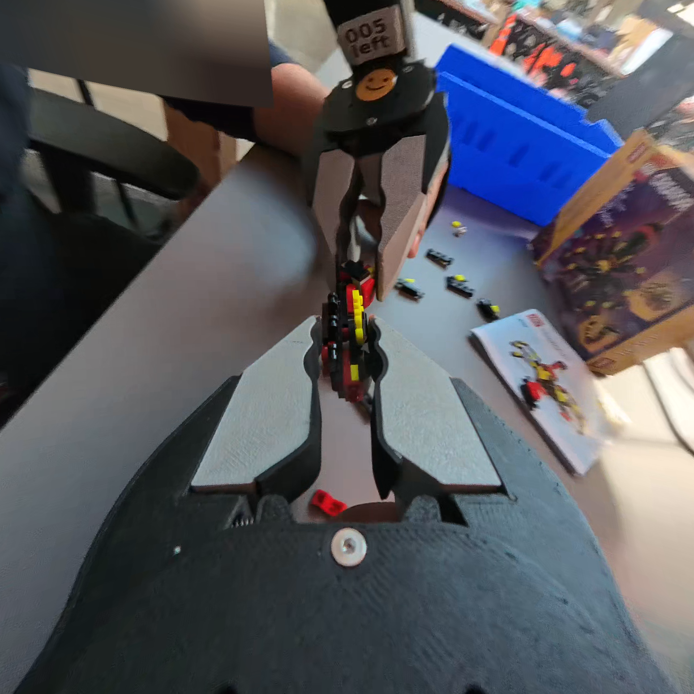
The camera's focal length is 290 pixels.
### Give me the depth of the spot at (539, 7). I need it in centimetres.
The camera is 444.3 centimetres from the spot at (539, 7).

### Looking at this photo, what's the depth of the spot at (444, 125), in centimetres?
Around 17.0 centimetres.

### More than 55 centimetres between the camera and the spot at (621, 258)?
no

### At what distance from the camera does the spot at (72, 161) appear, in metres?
Its depth is about 0.324 metres.

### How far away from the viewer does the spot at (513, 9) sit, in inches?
Its depth is about 170.0 inches.

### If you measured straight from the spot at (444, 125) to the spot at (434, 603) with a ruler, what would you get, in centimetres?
Estimated: 21.5 centimetres.

